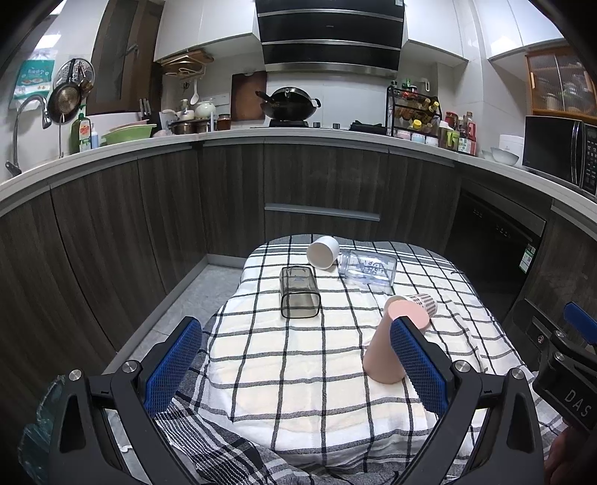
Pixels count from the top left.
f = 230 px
[request] In this photo, does the spot at (x=263, y=250) lie less than 28cm from the point the shot was taken from? True or false?
[reply] false
[request] Which sits closer to the camera, the spot at (x=384, y=144) or the white cup at (x=323, y=251), in this frame?
[reply] white cup at (x=323, y=251)
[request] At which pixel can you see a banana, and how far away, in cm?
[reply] can't see any banana
[request] From the camera's point of view, which is nearer: the spot at (x=444, y=265) or the spot at (x=175, y=214)?
[reply] spot at (x=444, y=265)
